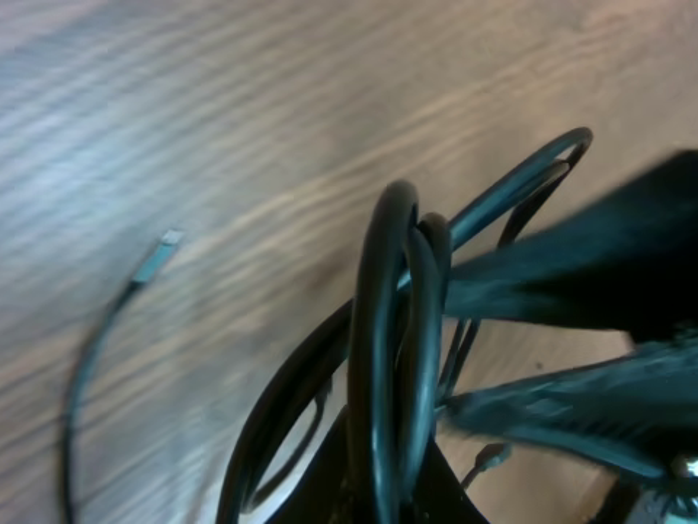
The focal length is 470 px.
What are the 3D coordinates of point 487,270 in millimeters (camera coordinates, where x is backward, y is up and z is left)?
(-125, -2, -37)

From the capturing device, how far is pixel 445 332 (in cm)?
32.1

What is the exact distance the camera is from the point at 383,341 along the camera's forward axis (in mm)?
67

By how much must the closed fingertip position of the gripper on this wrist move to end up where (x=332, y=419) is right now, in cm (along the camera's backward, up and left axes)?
(-18.5, -5.9, 1.6)

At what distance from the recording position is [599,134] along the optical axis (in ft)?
1.372

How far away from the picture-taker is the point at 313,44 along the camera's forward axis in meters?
0.284

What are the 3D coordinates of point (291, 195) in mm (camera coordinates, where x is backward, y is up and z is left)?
(-274, 38, 32)

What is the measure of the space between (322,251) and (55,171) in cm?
13.4

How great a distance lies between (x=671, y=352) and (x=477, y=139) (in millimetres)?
276

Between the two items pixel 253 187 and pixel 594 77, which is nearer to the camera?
pixel 253 187

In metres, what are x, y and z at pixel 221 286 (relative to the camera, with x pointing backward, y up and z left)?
(-0.254, -0.013, 0.066)

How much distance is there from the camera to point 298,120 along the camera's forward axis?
278 millimetres

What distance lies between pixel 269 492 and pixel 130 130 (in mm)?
200

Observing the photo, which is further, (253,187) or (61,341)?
(253,187)

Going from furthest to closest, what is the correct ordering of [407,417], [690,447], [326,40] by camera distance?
[326,40], [690,447], [407,417]

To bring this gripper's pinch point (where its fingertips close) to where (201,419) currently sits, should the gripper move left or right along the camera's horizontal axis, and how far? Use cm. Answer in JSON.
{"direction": "left", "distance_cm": 8.1}

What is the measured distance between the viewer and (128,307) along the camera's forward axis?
0.764 ft

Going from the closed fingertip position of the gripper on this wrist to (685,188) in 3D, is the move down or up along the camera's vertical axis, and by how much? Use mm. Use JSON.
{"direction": "up", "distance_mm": 53}

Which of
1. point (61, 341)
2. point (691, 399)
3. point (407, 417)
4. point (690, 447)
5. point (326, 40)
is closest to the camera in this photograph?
point (407, 417)

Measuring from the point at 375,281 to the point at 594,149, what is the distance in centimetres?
41.9

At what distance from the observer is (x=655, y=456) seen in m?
0.116

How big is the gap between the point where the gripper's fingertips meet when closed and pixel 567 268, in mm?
71

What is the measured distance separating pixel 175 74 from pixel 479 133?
0.210 metres

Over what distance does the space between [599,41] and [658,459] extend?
43.1 centimetres

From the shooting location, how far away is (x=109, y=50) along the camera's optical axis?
0.767 feet

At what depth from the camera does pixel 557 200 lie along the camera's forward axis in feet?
1.264

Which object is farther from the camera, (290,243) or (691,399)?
(290,243)
